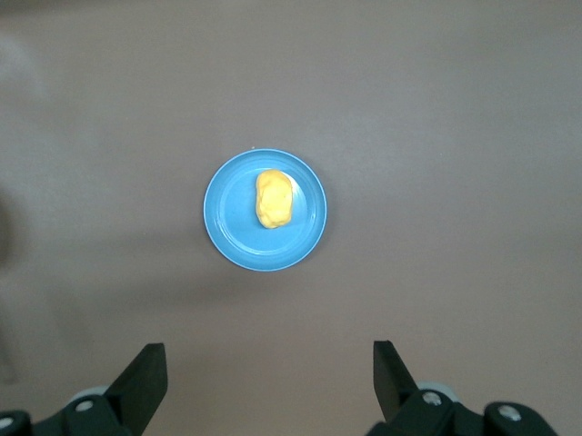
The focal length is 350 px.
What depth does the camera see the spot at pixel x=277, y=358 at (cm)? Looks like 60.9 cm.
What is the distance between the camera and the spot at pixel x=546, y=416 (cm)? Approximately 63.2 cm.
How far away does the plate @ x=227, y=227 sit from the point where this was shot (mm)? 578 mm, roughly.
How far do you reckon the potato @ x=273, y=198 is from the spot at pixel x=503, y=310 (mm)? roughly 448 mm
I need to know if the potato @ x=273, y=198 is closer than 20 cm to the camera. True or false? false
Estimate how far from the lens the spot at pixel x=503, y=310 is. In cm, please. Roughly 61.2 cm from the viewpoint.
